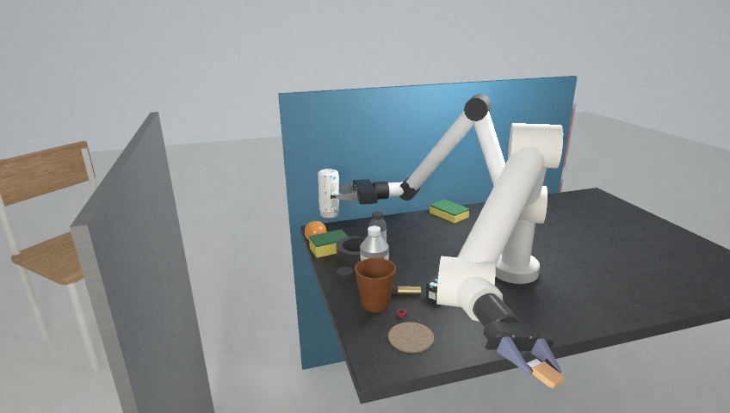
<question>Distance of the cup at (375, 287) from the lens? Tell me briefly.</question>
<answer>Around 100.9 cm.</answer>
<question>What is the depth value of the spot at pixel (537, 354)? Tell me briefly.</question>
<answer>Somewhere near 70.8 cm.</answer>
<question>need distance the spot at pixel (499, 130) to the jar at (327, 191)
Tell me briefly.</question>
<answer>approx 76.7 cm</answer>
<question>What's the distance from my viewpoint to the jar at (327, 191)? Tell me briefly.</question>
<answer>About 141.4 cm.</answer>
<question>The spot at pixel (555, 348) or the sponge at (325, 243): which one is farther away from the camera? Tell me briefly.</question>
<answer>The sponge at (325, 243) is the farther one.</answer>
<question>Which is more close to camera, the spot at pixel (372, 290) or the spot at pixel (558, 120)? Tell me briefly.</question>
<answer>Going with the spot at pixel (372, 290).</answer>
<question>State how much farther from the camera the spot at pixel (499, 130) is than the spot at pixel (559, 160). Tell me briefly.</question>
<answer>I'd say 83.7 cm.</answer>
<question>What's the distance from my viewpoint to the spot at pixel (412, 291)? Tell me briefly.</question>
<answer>Roughly 109.3 cm.</answer>
